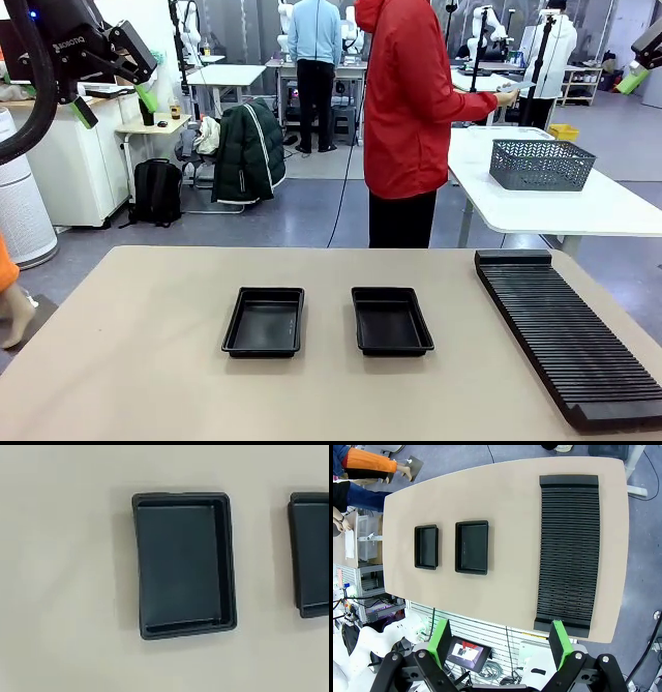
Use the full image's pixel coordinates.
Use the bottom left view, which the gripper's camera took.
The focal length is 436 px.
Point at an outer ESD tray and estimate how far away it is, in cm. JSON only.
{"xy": [185, 564], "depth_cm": 60.3}
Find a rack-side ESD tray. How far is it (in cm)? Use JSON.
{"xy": [326, 554], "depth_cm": 66.9}
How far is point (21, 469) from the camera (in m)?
0.532
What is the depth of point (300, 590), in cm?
63.0
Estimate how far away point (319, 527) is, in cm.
66.3
